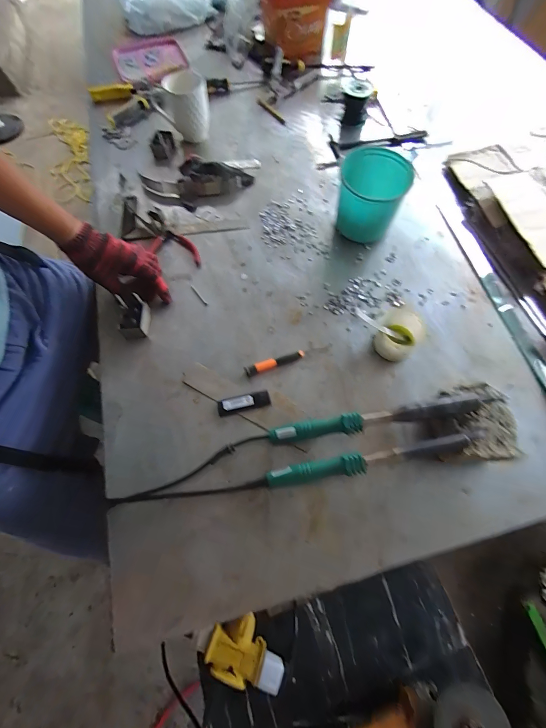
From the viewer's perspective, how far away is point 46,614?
100.1cm

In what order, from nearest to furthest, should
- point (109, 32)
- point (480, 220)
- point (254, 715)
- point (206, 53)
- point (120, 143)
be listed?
point (254, 715) < point (480, 220) < point (120, 143) < point (206, 53) < point (109, 32)

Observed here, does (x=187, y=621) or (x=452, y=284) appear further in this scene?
(x=452, y=284)

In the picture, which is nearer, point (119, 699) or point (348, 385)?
point (348, 385)

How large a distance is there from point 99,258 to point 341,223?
1.383 feet

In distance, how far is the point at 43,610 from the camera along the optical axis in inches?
39.61

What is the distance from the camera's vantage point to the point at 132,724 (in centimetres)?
88.3

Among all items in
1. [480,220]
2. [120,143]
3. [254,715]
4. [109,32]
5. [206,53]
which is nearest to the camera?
[254,715]

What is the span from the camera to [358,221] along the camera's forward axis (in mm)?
563

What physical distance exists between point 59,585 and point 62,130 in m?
2.419

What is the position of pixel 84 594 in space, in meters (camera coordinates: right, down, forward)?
(-0.615, 0.751, 1.032)

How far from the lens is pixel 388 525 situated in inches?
16.00

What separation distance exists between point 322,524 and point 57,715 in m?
1.143

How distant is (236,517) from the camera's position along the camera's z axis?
42.3 cm

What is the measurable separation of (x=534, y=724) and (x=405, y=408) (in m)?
1.068

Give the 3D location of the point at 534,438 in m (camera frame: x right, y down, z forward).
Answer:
(0.377, 0.108, 0.457)

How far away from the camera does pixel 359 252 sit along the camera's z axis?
603mm

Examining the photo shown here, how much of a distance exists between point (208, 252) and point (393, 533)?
54.8cm

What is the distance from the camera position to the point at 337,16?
30.03 inches

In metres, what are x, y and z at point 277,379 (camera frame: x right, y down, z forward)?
(0.007, 0.025, 0.493)

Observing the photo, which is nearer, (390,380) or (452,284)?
(390,380)

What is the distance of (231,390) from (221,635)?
0.363 metres

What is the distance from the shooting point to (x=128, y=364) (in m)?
0.503
